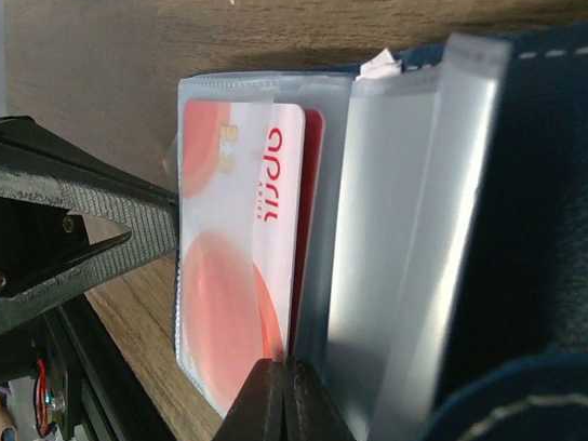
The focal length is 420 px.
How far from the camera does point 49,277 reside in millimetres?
135

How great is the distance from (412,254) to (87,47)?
0.792 feet

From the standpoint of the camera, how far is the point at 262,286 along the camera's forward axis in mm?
97

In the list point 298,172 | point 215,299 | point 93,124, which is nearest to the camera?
point 298,172

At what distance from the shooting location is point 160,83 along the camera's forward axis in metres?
0.167

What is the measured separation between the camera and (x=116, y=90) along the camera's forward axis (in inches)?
8.10

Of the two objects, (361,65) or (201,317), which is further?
(201,317)

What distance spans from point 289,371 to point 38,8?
376 millimetres

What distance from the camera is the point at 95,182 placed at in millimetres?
127

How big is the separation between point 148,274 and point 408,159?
0.149 metres

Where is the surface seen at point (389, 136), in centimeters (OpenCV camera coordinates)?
(1.6, -1.4, 7.4)

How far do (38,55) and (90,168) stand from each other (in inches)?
10.87

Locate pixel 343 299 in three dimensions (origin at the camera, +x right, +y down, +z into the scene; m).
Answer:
(0.010, 0.016, 0.085)

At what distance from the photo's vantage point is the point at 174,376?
17.3 centimetres

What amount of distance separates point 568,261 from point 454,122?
2.5 centimetres

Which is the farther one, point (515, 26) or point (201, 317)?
point (201, 317)

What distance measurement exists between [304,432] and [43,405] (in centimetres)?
36.5

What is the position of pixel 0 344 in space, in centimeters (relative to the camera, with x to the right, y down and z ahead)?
(-23.0, 9.7, 31.6)

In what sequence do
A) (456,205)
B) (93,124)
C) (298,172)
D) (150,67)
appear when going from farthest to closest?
(93,124) → (150,67) → (298,172) → (456,205)

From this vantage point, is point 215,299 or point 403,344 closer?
point 403,344

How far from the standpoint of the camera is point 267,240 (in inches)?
3.71

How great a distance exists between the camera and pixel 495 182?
61 millimetres

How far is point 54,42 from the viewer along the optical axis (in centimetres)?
29.4
